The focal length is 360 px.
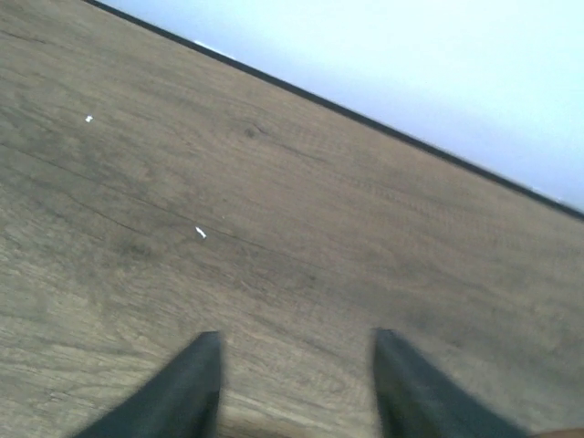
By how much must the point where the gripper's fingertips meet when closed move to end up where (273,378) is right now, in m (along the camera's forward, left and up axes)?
(0.224, 0.021, -0.105)

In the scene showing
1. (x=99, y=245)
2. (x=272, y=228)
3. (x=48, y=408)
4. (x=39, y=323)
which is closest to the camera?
(x=48, y=408)

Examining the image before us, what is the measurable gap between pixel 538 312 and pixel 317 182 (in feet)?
1.00

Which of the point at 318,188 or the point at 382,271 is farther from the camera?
the point at 318,188

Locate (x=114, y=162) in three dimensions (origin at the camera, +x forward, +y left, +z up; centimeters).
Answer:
(37.5, 19.1, 6.3)

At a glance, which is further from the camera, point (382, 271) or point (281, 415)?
point (382, 271)

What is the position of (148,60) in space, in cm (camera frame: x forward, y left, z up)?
(44.8, 18.6, 20.4)

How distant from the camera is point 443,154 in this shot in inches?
20.30

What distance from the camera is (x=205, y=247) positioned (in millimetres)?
358

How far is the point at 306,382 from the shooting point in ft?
1.06

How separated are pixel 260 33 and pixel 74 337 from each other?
0.40 meters

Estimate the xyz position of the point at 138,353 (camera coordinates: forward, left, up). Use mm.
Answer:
(302, 134, -112)

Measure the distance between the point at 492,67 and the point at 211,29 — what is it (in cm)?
35.5

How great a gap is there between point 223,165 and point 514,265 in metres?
0.38

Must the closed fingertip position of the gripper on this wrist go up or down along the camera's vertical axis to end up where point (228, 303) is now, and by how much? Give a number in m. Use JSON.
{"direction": "down", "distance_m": 0.042}

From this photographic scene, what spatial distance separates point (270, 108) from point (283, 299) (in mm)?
249

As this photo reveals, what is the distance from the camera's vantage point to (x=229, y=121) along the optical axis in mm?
436

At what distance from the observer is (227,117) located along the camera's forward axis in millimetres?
439

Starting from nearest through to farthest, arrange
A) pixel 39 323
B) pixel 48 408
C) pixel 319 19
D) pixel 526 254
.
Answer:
pixel 48 408 < pixel 39 323 < pixel 319 19 < pixel 526 254

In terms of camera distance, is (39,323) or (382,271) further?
(382,271)

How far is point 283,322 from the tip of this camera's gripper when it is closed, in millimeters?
256

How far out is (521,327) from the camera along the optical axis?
0.41m

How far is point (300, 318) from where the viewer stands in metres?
0.35

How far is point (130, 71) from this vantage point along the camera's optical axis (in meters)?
0.43

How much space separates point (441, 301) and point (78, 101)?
46.3 cm

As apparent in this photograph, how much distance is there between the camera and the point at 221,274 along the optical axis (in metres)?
0.35

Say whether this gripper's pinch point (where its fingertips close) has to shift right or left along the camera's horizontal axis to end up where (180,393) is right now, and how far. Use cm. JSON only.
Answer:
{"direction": "left", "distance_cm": 2.1}
